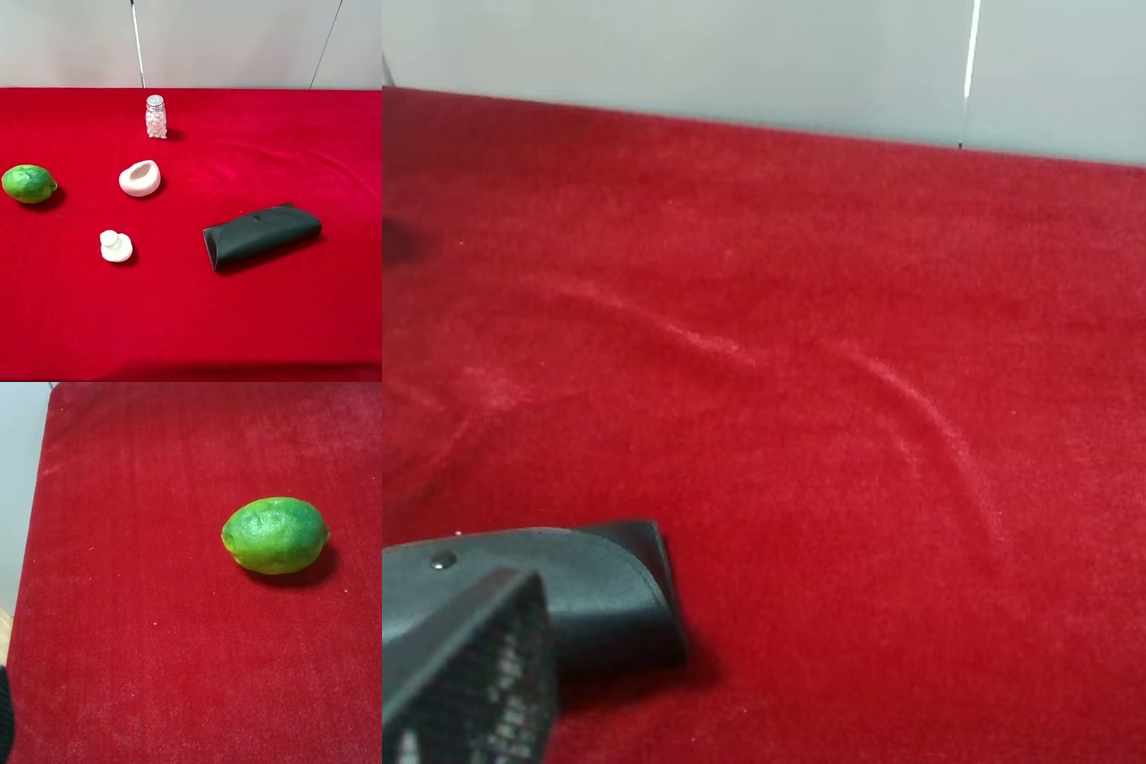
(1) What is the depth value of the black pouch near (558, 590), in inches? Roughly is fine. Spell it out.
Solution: Fourteen inches.
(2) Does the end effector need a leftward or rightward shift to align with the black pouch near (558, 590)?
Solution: Left.
